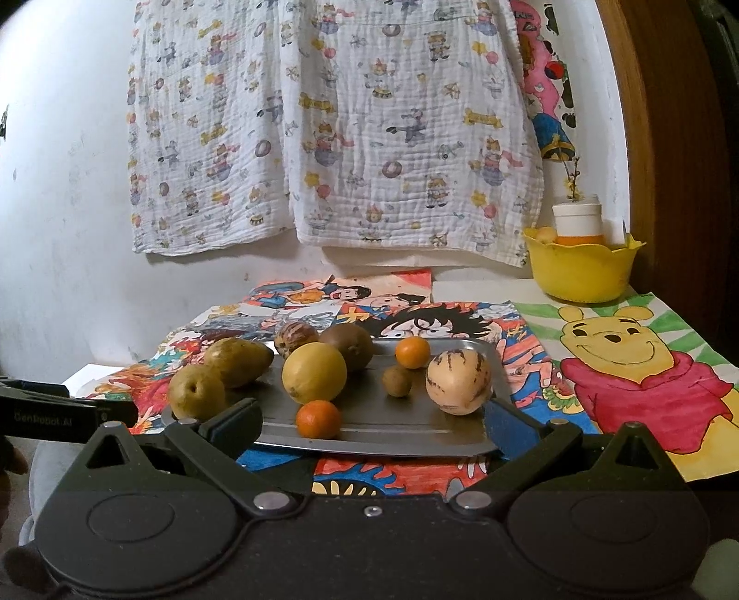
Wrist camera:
Q: is the point at (182,255) more distant from the lens than the point at (549,151)
(yes/no)
A: yes
Q: I'm checking: the point at (388,198) further than 30 cm from the camera? (yes/no)
A: yes
Q: Work out whether the point at (110,131) or the point at (429,126) is the more distant one.
A: the point at (110,131)
Q: So how far is the point at (182,255) from the point at (468,405) in cm?
A: 78 cm
Q: What's the distance to the point at (468,405) from the camera position in cm?
A: 24 cm
Q: How far away does the point at (524,91) sit from the point where this was shot in cm?
A: 49 cm
